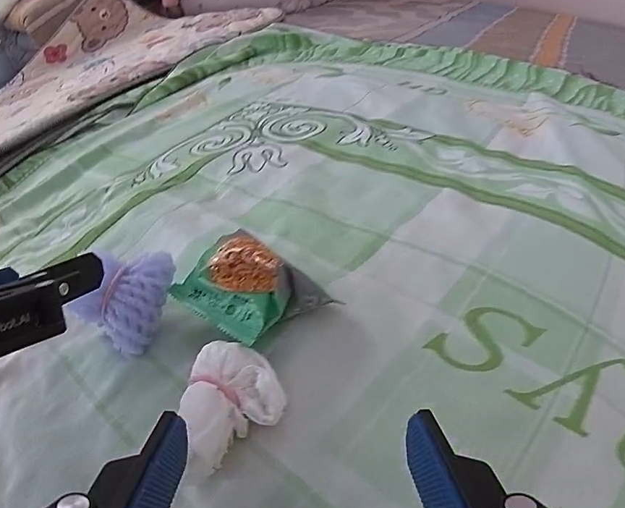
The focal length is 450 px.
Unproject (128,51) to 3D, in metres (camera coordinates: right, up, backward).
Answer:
(-0.451, 0.521, -0.965)

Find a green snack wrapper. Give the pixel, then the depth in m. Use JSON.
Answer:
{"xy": [234, 287], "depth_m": 0.239}

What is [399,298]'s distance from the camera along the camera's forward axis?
10.22 inches

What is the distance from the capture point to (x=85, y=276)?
0.637ft

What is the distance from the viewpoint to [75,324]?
283mm

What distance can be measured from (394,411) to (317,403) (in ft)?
0.126

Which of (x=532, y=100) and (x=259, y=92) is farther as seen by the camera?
(x=259, y=92)

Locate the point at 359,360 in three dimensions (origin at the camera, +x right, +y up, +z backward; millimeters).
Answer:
(25, -56, -228)

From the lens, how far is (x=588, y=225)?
290 mm

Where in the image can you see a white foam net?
(231, 399)

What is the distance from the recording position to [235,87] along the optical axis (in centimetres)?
65.8

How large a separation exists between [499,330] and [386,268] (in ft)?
0.274

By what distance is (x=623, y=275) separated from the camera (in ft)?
0.820

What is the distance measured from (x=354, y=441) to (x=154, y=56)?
876mm

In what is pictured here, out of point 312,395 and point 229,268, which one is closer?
point 312,395

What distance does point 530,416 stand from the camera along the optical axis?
0.617ft

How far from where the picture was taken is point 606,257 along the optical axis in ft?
0.865

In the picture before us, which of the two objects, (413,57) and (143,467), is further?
(413,57)

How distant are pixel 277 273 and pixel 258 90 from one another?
467mm
